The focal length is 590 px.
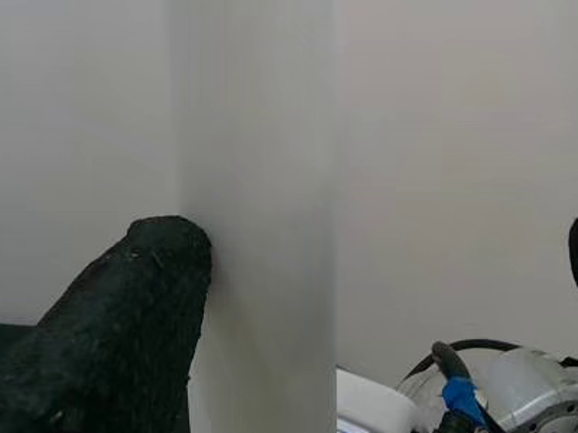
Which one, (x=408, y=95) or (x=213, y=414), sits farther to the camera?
(x=408, y=95)

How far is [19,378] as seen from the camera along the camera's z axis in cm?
6.0

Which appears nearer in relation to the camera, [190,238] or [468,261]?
[190,238]

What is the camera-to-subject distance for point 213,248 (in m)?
0.099

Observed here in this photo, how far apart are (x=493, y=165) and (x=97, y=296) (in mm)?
546

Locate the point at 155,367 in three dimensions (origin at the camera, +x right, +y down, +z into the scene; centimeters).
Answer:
(-1.6, 1.8, 7.3)

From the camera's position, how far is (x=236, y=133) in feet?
0.319

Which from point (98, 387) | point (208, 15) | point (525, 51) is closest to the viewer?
point (98, 387)

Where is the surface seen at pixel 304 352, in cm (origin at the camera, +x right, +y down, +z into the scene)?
(0.3, 2.4, 10.8)

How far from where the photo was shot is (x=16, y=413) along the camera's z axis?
0.057 meters

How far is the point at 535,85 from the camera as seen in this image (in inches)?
20.90

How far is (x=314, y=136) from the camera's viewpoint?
10.1cm

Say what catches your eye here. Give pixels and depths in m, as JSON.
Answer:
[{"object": "leg", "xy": [256, 179], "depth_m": 0.098}]

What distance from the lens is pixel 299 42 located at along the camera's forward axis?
9.4 centimetres

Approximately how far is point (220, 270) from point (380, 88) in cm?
48.9

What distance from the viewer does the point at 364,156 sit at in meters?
0.585

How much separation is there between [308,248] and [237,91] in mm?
29

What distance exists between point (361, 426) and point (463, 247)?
1.280 feet
